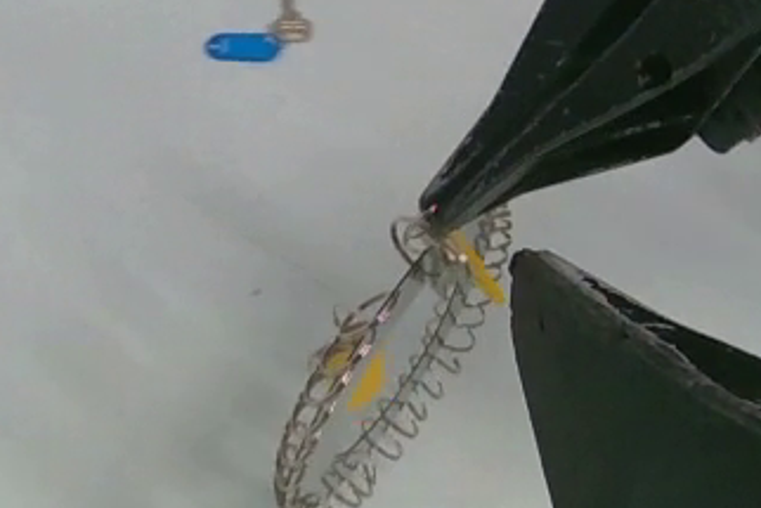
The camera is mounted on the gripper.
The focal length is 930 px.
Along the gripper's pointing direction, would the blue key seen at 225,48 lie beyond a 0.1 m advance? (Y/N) Y
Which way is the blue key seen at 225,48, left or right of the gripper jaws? left
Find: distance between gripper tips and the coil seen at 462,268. 0.154 m
